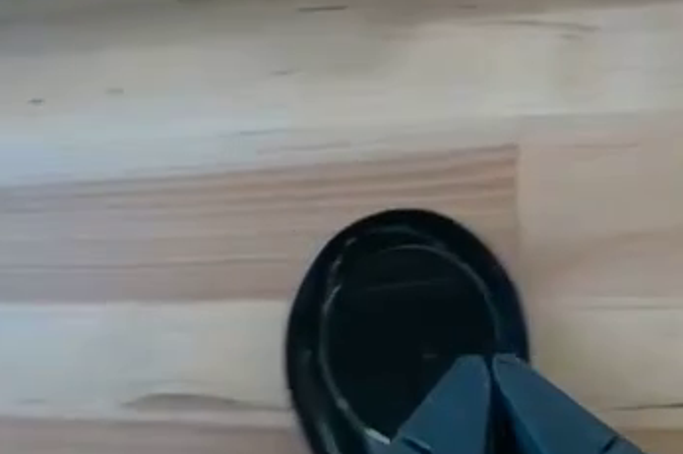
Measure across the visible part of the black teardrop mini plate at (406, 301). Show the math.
Real size ~ 5.0 cm
Edges: (291, 394), (493, 254)
Apparent size = sqrt((493 - 291)**2 + (394 - 254)**2) = 246 px
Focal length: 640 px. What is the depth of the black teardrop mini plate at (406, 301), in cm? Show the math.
Distance = focal length * real size / apparent size = 640 * 5.0 / 246 = 13.0 cm
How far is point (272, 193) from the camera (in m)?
0.16
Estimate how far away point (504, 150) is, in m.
0.15
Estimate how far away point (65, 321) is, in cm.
15.5
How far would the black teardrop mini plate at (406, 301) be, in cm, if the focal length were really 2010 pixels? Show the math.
Distance = focal length * real size / apparent size = 2010 * 5.0 / 246 = 40.9 cm
